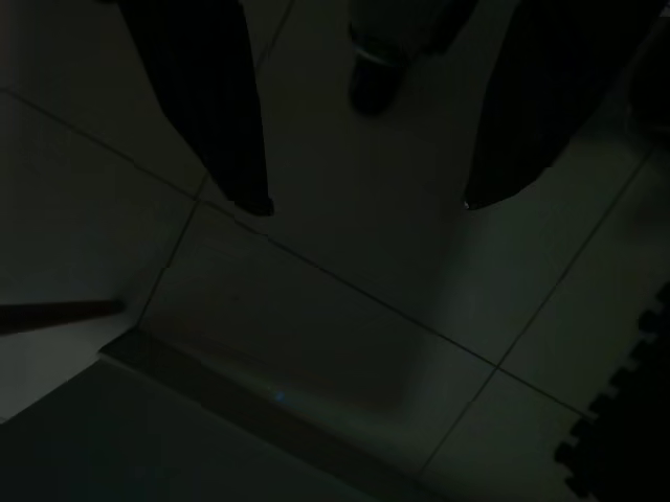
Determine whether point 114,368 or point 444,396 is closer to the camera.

point 114,368

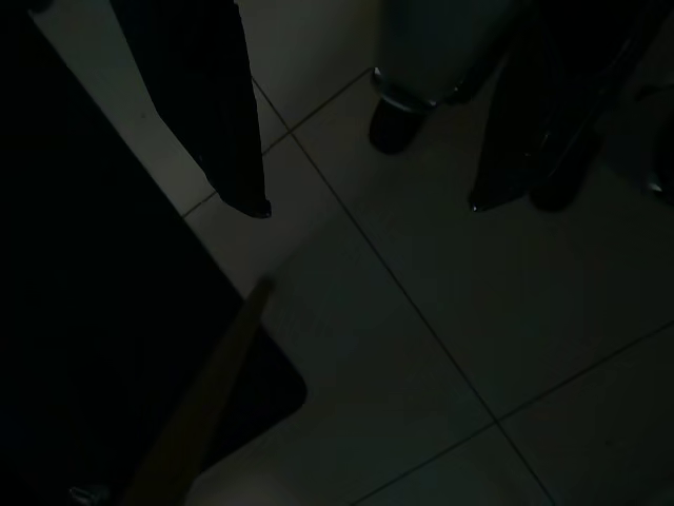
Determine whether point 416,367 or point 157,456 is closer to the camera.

point 157,456

